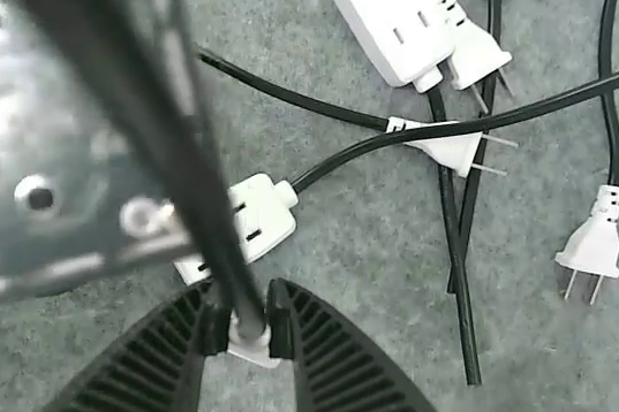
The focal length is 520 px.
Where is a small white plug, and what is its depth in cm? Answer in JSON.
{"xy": [478, 56], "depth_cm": 21.5}
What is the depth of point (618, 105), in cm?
23.7
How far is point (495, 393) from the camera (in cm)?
23.3
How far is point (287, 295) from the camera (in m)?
0.12
